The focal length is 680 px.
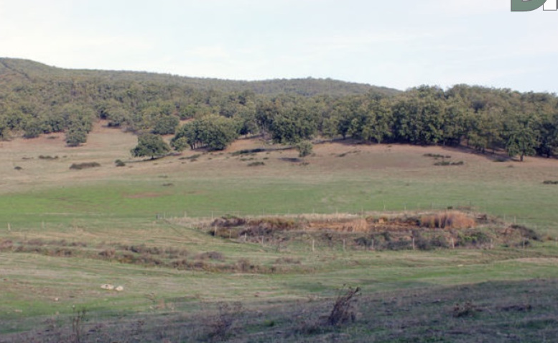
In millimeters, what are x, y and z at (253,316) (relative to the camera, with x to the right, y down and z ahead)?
(-686, 3953, 18406)

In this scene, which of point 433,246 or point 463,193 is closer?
point 433,246

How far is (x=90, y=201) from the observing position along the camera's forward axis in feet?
251

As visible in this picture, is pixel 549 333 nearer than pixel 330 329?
Yes

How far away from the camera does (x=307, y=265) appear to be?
1525 inches

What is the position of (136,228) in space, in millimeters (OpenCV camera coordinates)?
(-11751, 4693, 55645)

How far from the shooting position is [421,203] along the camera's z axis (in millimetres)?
69553

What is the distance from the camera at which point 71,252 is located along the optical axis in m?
42.5

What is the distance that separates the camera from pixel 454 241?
4861 centimetres

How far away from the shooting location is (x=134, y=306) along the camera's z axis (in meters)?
24.0

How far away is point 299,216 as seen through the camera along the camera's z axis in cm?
6082

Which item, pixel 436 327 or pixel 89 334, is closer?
pixel 436 327

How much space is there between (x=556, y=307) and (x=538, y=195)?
62476mm

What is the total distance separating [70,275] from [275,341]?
21.6 meters

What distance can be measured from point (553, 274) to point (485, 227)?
67.6 ft

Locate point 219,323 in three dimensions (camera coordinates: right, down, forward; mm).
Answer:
(-1312, 3337, 14835)

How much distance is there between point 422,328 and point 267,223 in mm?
44333

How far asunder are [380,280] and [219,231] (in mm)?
25088

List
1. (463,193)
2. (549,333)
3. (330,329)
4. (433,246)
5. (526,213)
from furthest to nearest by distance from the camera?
(463,193) → (526,213) → (433,246) → (330,329) → (549,333)

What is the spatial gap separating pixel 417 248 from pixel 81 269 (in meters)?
23.0

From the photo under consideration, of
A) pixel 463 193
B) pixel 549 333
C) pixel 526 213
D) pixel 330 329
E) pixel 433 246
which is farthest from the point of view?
pixel 463 193

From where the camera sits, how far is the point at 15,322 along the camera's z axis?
68.2 feet

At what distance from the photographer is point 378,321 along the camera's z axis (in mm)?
15800
